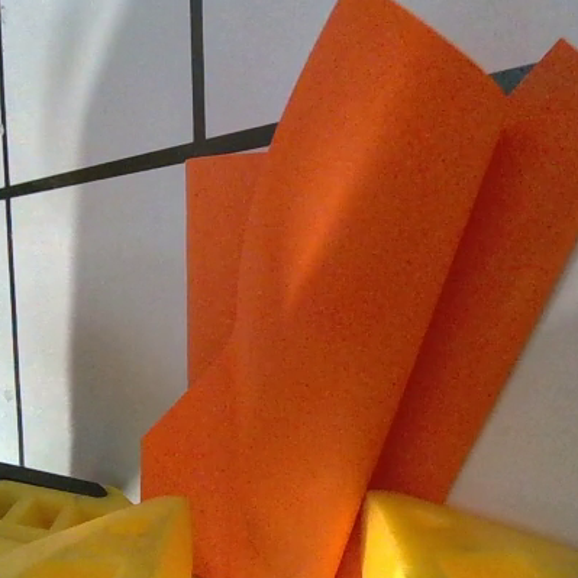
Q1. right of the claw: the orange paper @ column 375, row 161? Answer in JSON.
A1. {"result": true}

